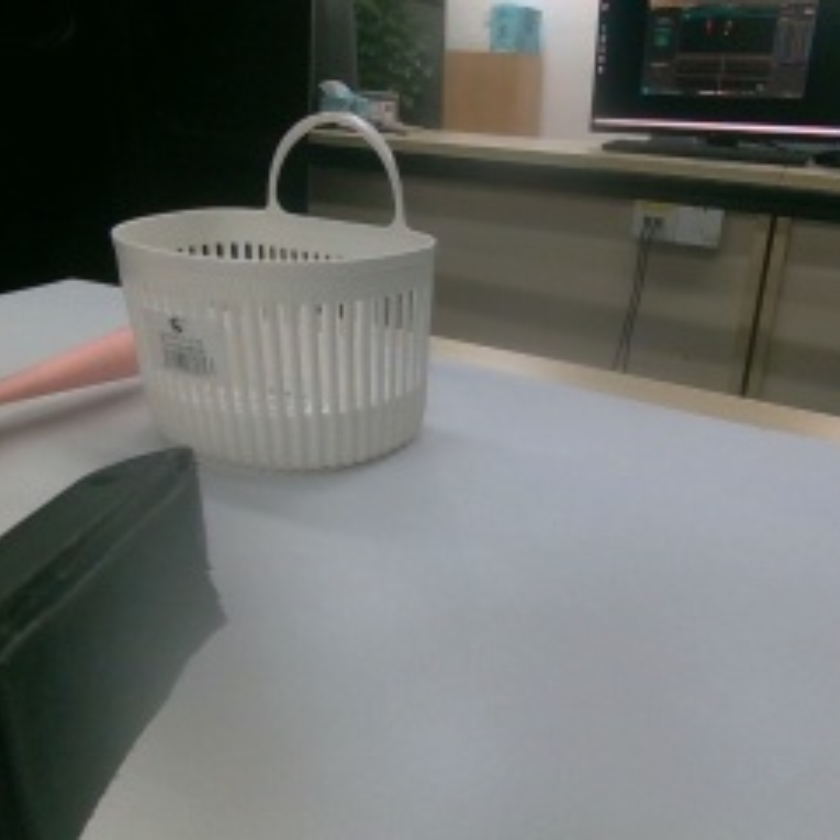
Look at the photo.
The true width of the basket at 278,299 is 15 centimeters.
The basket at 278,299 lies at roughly 31 centimeters from the camera.
